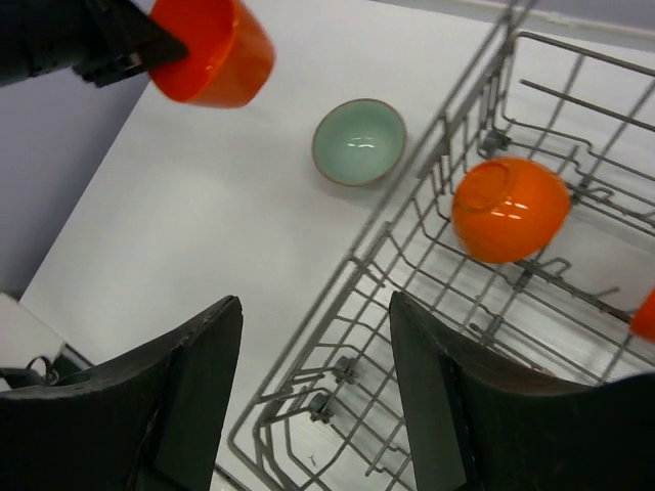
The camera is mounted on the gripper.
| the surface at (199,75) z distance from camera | 41 cm |
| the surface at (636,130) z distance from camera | 45 cm |
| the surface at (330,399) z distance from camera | 46 cm |
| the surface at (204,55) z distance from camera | 41 cm |
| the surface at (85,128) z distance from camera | 70 cm |
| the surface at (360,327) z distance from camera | 50 cm |
